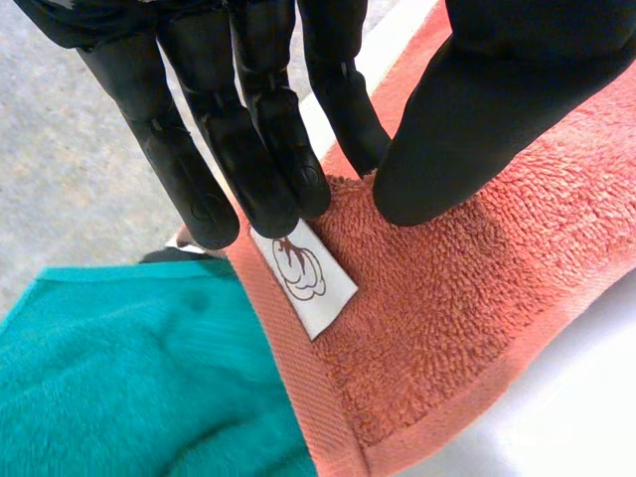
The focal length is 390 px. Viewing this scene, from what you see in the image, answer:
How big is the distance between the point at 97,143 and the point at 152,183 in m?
0.095

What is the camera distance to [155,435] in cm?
20.1

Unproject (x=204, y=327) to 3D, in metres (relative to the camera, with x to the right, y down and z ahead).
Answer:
(-0.078, 0.058, 0.264)

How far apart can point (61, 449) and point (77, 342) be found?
7.9 cm

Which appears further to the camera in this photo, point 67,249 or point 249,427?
point 67,249

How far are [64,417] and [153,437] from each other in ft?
0.169

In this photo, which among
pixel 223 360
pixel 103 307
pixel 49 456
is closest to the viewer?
pixel 49 456

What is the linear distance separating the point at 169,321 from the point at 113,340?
3.6cm

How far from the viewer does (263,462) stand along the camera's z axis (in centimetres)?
19.7

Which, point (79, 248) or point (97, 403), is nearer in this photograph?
point (97, 403)

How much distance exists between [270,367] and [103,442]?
9.4cm

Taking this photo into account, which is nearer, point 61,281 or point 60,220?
point 61,281

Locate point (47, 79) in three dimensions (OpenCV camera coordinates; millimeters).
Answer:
(-375, -224, 534)

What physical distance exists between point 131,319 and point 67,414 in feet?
0.230

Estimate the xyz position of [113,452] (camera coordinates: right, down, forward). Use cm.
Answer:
(-10.3, 10.6, 19.3)

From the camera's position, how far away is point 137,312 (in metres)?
0.273

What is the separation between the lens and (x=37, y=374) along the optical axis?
0.803 feet

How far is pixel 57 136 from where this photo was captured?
55.2 cm

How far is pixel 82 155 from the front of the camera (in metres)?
0.573

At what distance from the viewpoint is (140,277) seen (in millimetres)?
345

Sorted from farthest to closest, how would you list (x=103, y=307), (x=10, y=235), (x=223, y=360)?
1. (x=10, y=235)
2. (x=103, y=307)
3. (x=223, y=360)

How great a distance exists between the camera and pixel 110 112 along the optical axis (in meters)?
0.582

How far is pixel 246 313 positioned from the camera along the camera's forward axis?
26.9cm
